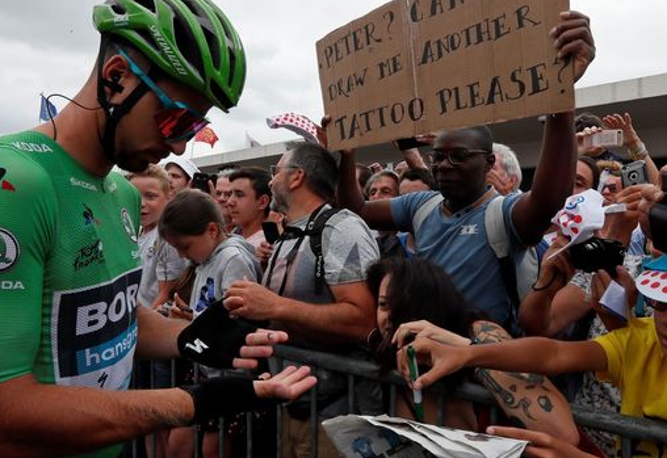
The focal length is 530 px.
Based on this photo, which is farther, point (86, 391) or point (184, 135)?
point (184, 135)

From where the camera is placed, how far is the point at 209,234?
10.3 feet

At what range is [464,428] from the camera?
1.95 meters

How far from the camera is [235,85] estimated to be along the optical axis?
1621 millimetres

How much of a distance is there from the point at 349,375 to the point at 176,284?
193cm

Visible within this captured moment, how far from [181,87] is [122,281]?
57 cm

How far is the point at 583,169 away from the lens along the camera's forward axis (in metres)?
3.59

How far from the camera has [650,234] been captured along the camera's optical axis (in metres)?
1.57

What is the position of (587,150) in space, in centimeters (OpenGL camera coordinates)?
(148, 46, -316)

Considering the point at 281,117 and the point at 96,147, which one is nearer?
the point at 96,147

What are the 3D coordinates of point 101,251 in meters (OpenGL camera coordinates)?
(-0.62, -0.06, -1.40)

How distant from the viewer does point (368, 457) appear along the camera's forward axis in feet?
5.04

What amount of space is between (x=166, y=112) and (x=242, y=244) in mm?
1763

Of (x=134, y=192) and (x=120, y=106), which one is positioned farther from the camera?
(x=134, y=192)

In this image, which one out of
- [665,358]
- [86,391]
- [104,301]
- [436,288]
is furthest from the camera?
[436,288]

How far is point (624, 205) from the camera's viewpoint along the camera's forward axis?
199 centimetres

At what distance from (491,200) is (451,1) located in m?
1.01

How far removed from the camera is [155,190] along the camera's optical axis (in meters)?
4.32

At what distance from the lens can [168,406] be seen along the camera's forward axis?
49.7 inches

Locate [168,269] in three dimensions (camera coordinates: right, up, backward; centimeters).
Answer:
(-120, -30, -383)

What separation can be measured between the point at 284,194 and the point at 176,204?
73 cm

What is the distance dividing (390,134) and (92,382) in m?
2.00

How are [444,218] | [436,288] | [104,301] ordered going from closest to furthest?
[104,301] → [436,288] → [444,218]
